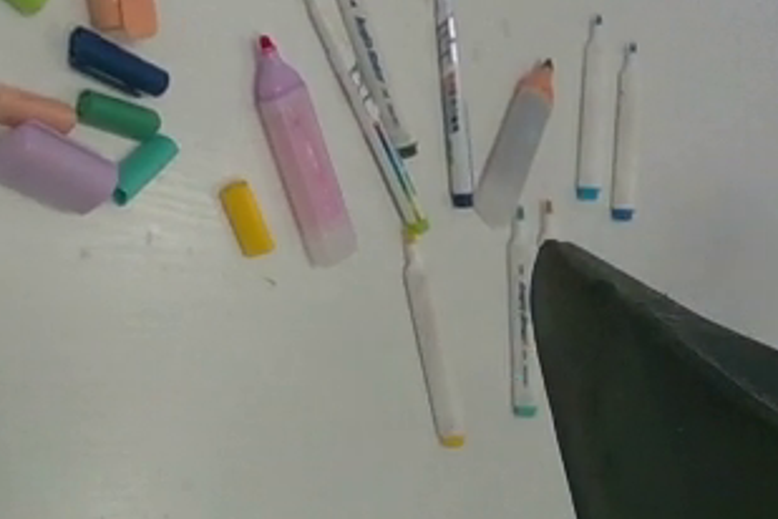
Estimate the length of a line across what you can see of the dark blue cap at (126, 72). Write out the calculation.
Physical size ≈ 4.1 cm
Edges: (69, 43), (164, 91)
Size in the image = √((164 - 69)² + (91 - 43)²) = 106 px
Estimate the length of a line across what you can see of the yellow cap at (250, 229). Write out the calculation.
Physical size ≈ 3.3 cm
Edges: (231, 182), (261, 256)
Size in the image = √((261 - 231)² + (256 - 182)²) = 80 px
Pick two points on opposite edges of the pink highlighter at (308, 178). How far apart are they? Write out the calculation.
Physical size ≈ 10.2 cm
Edges: (262, 39), (337, 264)
Size in the image = √((337 - 262)² + (264 - 39)²) = 237 px
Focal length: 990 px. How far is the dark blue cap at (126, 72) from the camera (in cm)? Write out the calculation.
Depth = focal length × physical size / size in the image = 990 × 4.1 / 106 = 38.3 cm
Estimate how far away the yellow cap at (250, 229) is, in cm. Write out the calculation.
Depth = focal length × physical size / size in the image = 990 × 3.3 / 80 = 40.8 cm
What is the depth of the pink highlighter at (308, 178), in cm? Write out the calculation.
Depth = focal length × physical size / size in the image = 990 × 10.2 / 237 = 42.6 cm
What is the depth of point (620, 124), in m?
0.60
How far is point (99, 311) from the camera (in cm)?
36.3
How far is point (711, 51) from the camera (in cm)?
69.6
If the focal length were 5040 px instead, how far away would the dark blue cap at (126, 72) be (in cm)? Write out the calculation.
Depth = focal length × physical size / size in the image = 5040 × 4.1 / 106 = 194.9 cm
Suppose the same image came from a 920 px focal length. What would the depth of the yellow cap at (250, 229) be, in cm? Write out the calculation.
Depth = focal length × physical size / size in the image = 920 × 3.3 / 80 = 38.0 cm
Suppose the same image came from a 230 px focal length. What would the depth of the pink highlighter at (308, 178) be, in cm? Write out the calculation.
Depth = focal length × physical size / size in the image = 230 × 10.2 / 237 = 9.9 cm
